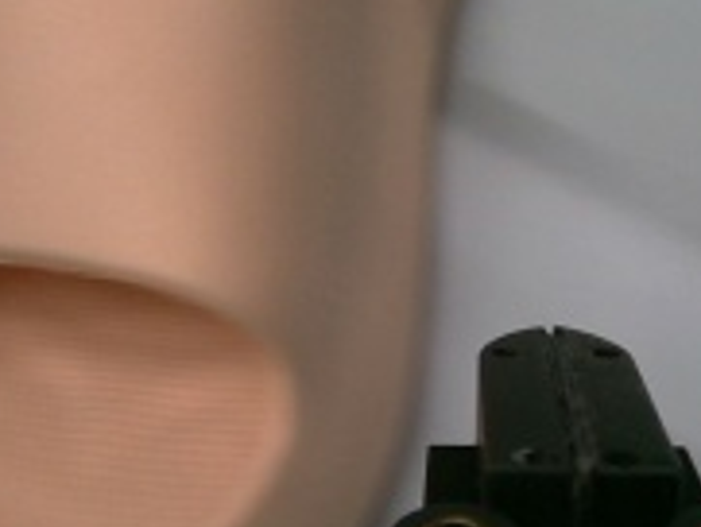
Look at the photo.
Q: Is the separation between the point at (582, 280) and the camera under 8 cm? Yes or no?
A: no
